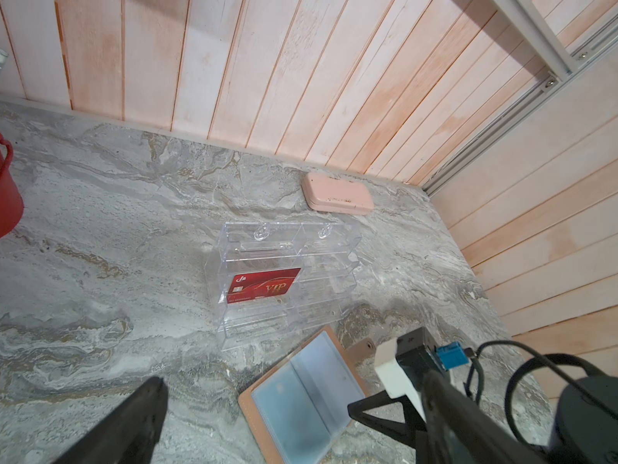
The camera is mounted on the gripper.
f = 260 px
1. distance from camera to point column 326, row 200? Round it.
49 cm
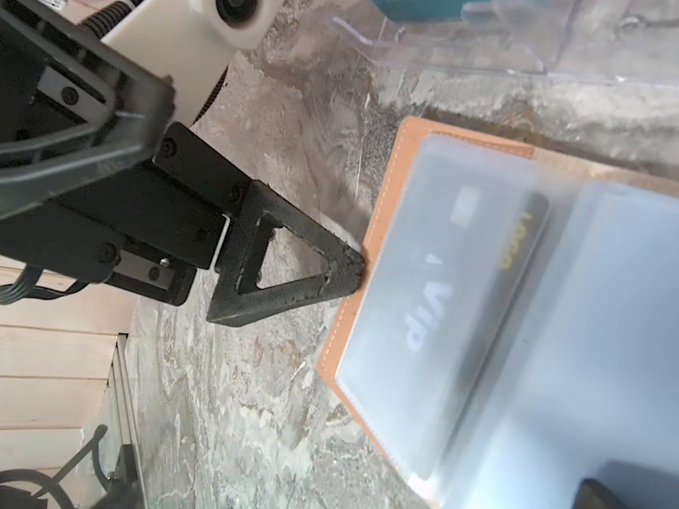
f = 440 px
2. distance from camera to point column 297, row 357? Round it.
23 cm
